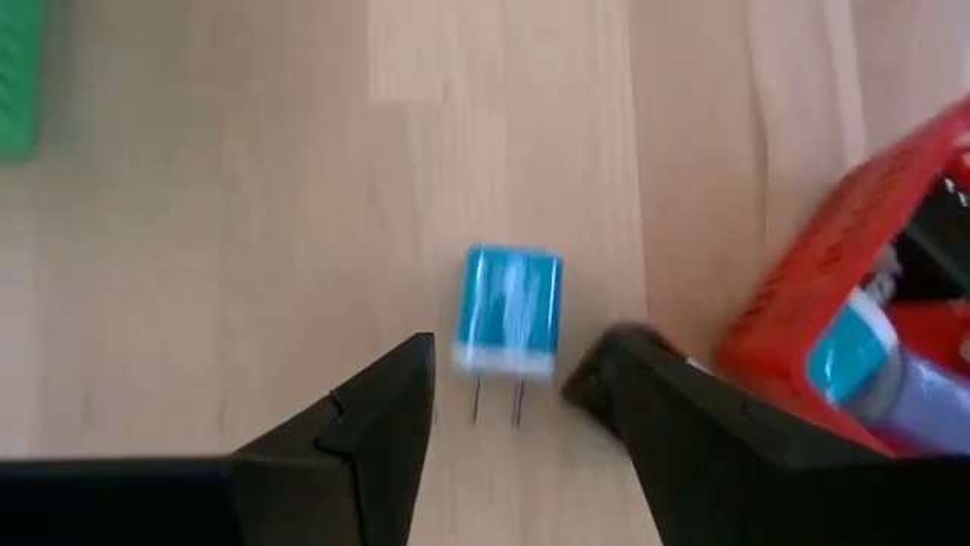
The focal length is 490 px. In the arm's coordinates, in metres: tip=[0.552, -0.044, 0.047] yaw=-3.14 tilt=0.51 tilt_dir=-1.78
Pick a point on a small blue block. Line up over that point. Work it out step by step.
Small blue block: at (506, 335)
Spot straight below the gripper: (512, 349)
Offset right in the picture ≈ -0.002 m
Offset up in the picture ≈ 0.004 m
Picture right, in the arm's axes = (cos(yaw), sin(yaw)) = (cos(-3.14), sin(-3.14)) = (-1.000, -0.002)
Picture up, in the arm's axes = (-sin(yaw), cos(yaw)) = (0.002, -1.000)
Move = offset right · picture right + offset up · picture up = -0.002 · (-1.000, -0.002) + 0.004 · (0.002, -1.000) = (0.002, -0.004) m
Goal = tip + move = (0.552, -0.044) + (0.002, -0.004) = (0.554, -0.048) m
Length of the move = √(0.002² + (-0.004)²) = 0.004 m
Lined up to begin with (within 0.02 m)? 0.004 < 0.02, so yes
